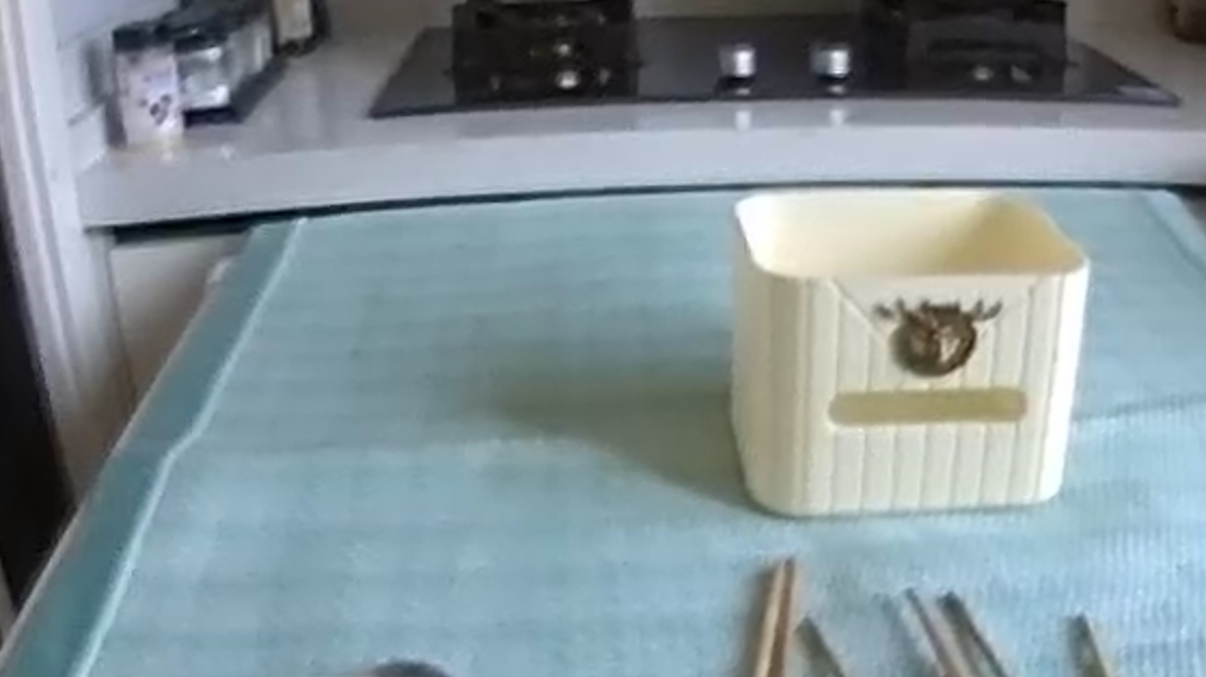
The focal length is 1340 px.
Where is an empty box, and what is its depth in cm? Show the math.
Location: (909, 382)
Edges: (730, 356), (1081, 356)
Span in pixels = 1081 - 730 = 351 px
Physical span ~ 17.0 cm
Distance from the camera = focal length * physical span / span in pixels = 1340 * 17.0 / 351 = 64.9 cm
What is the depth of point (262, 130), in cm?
111.7
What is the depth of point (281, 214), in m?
1.08
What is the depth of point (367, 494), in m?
0.68
